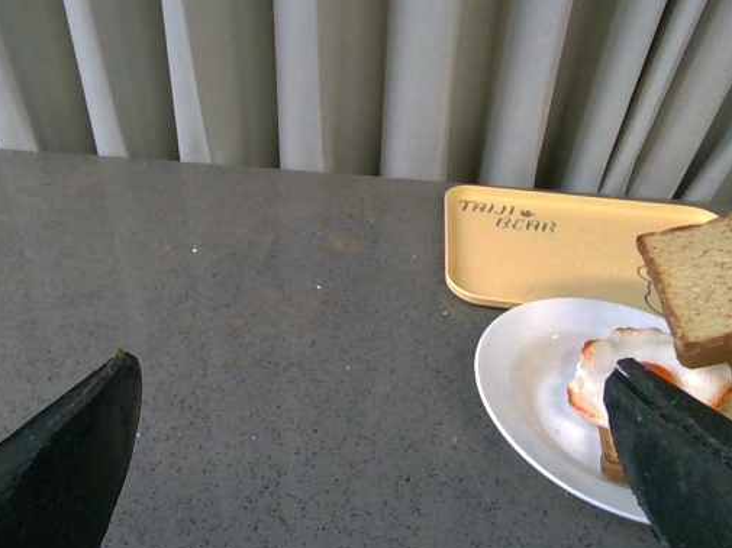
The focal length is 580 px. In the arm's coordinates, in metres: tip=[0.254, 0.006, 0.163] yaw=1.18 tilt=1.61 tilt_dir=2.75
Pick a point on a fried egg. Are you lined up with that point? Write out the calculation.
Fried egg: at (651, 345)
Where the gripper would land, going straight down: below the picture
Error right in the picture ~ 0.225 m
Error up in the picture ~ 0.234 m
Picture right, in the arm's axes = (cos(yaw), sin(yaw)) = (cos(1.18), sin(1.18)) = (0.381, 0.925)
Picture up, in the arm's axes = (-sin(yaw), cos(yaw)) = (-0.925, 0.381)
Move = error right * picture right + error up * picture up = 0.225 * (0.381, 0.925) + 0.234 * (-0.925, 0.381) = (-0.131, 0.297) m
Target = tip + move = (0.254, 0.006) + (-0.131, 0.297) = (0.123, 0.303) m
Distance to move = sqrt((-0.131)**2 + 0.297**2) = 0.325 m
Lined up (within 0.02 m)? 0.325 >= 0.02, so no
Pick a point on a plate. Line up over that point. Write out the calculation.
Plate: at (528, 353)
Where the gripper would land, going straight down: below the picture
Error right in the picture ~ 0.159 m
Error up in the picture ~ 0.269 m
Picture right, in the arm's axes = (cos(yaw), sin(yaw)) = (cos(1.18), sin(1.18)) = (0.381, 0.925)
Picture up, in the arm's axes = (-sin(yaw), cos(yaw)) = (-0.925, 0.381)
Move = error right * picture right + error up * picture up = 0.159 * (0.381, 0.925) + 0.269 * (-0.925, 0.381) = (-0.188, 0.250) m
Target = tip + move = (0.254, 0.006) + (-0.188, 0.250) = (0.066, 0.256) m
Distance to move = sqrt((-0.188)**2 + 0.250**2) = 0.313 m
Lined up already (within 0.02 m)? 0.313 >= 0.02, so no
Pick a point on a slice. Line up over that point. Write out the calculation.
Slice: at (715, 271)
Where the gripper would land, going straight down: below the picture
Error right in the picture ~ 0.239 m
Error up in the picture ~ 0.222 m
Picture right, in the arm's axes = (cos(yaw), sin(yaw)) = (cos(1.18), sin(1.18)) = (0.381, 0.925)
Picture up, in the arm's axes = (-sin(yaw), cos(yaw)) = (-0.925, 0.381)
Move = error right * picture right + error up * picture up = 0.239 * (0.381, 0.925) + 0.222 * (-0.925, 0.381) = (-0.114, 0.306) m
Target = tip + move = (0.254, 0.006) + (-0.114, 0.306) = (0.140, 0.312) m
Distance to move = sqrt((-0.114)**2 + 0.306**2) = 0.327 m
Lined up already (within 0.02 m)? 0.327 >= 0.02, so no
